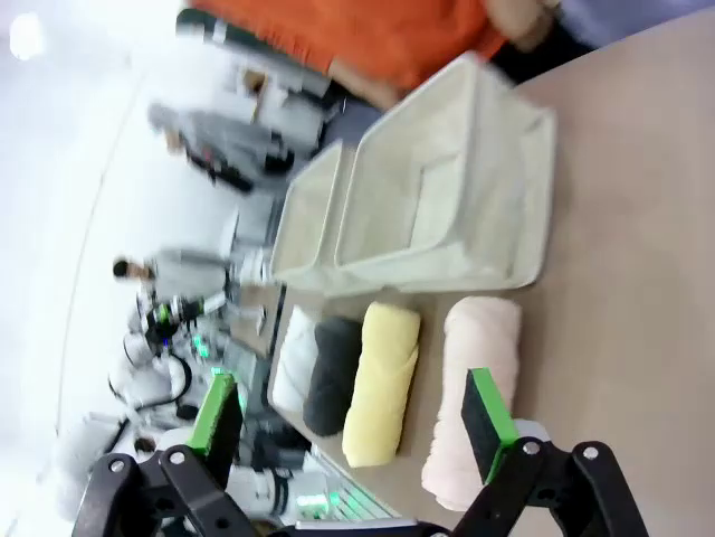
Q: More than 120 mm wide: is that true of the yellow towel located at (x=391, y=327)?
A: no
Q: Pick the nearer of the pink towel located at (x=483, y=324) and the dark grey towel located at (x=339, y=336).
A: the pink towel
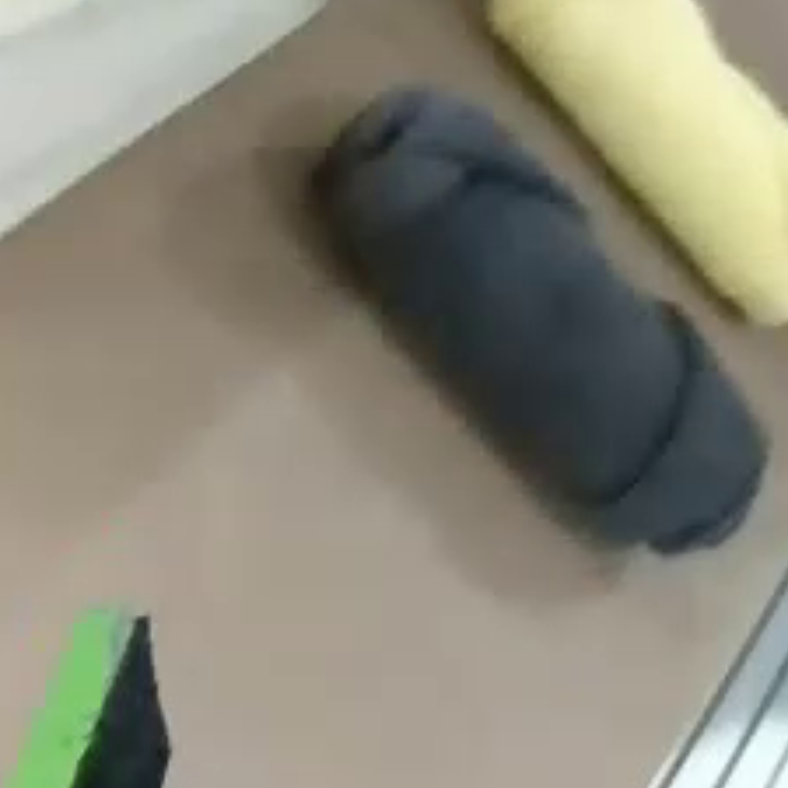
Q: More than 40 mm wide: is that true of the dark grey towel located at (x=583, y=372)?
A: yes
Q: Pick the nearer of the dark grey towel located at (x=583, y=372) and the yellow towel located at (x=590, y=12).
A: the dark grey towel
